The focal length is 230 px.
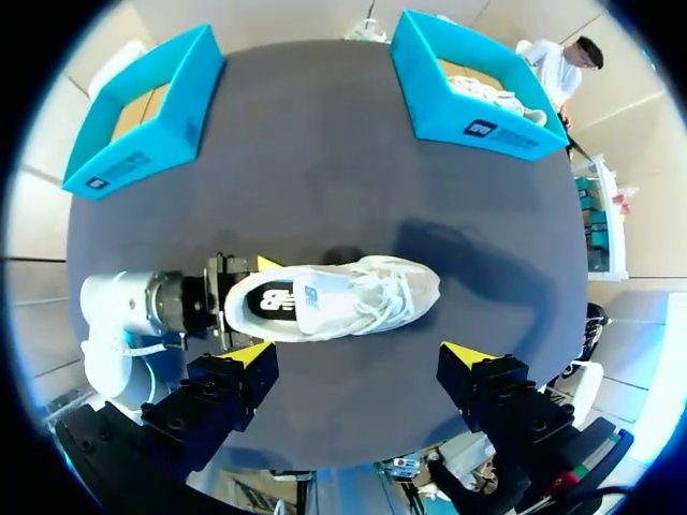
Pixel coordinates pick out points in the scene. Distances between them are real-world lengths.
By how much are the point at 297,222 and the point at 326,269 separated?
0.121m

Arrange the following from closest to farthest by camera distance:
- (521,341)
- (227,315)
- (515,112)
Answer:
1. (227,315)
2. (515,112)
3. (521,341)

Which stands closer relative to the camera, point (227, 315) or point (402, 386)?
point (227, 315)

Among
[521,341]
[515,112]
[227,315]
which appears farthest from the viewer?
[521,341]

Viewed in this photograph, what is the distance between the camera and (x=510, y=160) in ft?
1.343

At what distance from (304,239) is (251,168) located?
0.152 meters

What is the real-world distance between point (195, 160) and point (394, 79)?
431 mm

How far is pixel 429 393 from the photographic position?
0.364 meters

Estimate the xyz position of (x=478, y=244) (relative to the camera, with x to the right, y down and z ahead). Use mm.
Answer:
(225, -37, 384)

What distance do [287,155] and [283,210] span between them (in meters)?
0.098

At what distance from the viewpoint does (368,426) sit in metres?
0.344

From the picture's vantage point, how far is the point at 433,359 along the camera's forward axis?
0.365 metres

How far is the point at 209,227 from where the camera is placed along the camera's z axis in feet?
1.001

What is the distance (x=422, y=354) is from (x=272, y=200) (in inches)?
14.10

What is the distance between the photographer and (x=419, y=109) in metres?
0.326

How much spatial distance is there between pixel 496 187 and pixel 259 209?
46.0 cm

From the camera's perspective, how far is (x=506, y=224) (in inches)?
15.71

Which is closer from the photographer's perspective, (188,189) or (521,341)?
(188,189)

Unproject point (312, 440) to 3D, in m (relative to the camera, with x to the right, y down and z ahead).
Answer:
(-0.087, 0.334, 0.325)

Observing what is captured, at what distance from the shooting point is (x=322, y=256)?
33.6 centimetres

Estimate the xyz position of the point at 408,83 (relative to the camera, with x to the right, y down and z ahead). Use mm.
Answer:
(97, -354, 331)

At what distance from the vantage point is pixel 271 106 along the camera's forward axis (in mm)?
322
